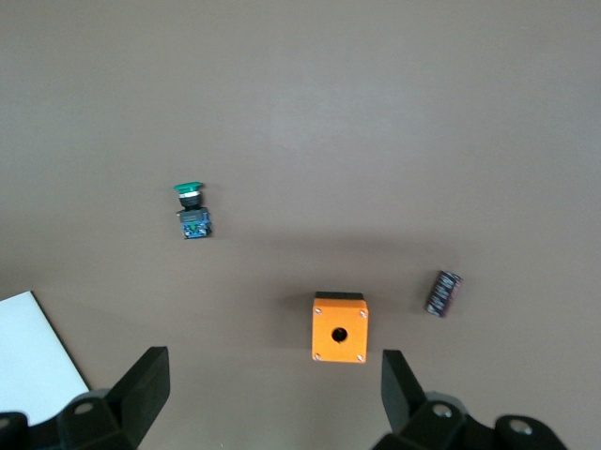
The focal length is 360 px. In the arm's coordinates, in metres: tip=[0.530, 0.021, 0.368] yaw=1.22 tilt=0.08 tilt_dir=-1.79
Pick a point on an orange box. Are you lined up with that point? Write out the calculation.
Orange box: pixel (341, 314)
Spot straight below the gripper: (314, 235)
Gap right in the picture ≈ 0.037 m
Gap up in the picture ≈ -0.099 m
Picture right, in the arm's axes = (cos(yaw), sin(yaw)) = (cos(1.22), sin(1.22)) = (0.344, 0.939)
Picture up, in the arm's axes = (-sin(yaw), cos(yaw)) = (-0.939, 0.344)
Move = gap right × picture right + gap up × picture up = 0.037 × (0.344, 0.939) + (-0.099) × (-0.939, 0.344) = (0.106, 0.001) m
Goal = tip + move = (0.530, 0.021) + (0.106, 0.001) = (0.636, 0.022) m
Length of the move = √(0.106² + 0.001²) = 0.106 m
Lined up (within 0.02 m)? 0.106 ≥ 0.02, so no
